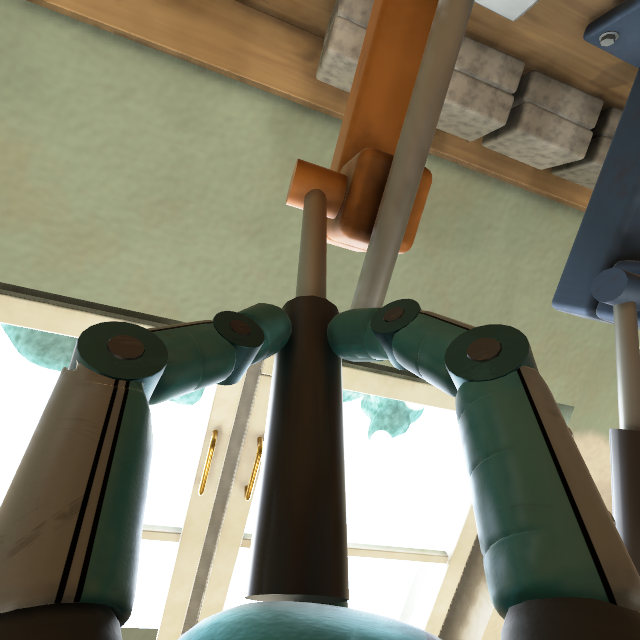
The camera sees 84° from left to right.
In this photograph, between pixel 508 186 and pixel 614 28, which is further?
pixel 508 186

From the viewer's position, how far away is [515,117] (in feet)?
1.379

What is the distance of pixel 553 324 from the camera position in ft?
2.069

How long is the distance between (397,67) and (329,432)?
264mm

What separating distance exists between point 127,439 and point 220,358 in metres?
0.037

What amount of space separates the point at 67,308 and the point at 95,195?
0.192 m

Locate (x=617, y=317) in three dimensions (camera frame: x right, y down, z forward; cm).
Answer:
(23.3, -0.2, 27.8)

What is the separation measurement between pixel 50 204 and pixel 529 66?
1.980 ft

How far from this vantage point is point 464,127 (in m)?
0.440

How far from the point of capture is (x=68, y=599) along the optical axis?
0.141 feet

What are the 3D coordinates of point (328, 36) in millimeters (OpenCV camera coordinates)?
(9, -300, 376)

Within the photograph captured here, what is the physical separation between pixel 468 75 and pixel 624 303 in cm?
29.5

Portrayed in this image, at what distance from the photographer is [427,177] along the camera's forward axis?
0.214 meters

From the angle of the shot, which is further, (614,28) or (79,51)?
(79,51)

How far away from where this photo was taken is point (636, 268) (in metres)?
0.295

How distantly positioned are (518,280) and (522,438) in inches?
24.56

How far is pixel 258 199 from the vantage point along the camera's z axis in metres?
0.498

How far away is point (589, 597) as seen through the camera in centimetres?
4.3

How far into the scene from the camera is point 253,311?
0.391 feet

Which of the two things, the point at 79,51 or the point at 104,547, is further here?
the point at 79,51

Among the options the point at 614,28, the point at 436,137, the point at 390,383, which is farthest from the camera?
the point at 390,383

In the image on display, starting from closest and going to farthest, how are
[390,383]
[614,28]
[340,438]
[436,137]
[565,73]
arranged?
[340,438] < [614,28] < [565,73] < [436,137] < [390,383]

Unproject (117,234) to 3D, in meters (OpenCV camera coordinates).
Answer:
(-0.271, -0.114, 0.474)
